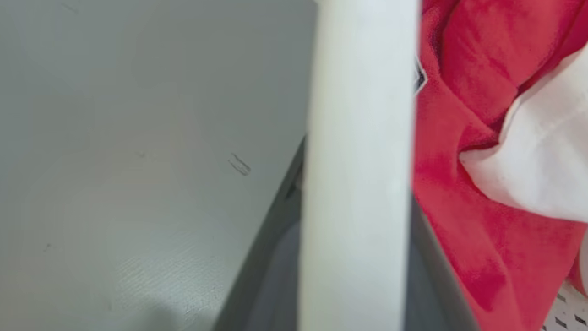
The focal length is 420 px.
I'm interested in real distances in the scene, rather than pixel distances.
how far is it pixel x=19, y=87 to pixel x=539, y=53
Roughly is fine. Approximately 11 inches
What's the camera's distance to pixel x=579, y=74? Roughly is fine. Approximately 5 inches
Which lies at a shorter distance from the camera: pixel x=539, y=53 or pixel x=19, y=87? Pixel x=539, y=53
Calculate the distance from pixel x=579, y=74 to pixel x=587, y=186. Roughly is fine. Approximately 2 inches
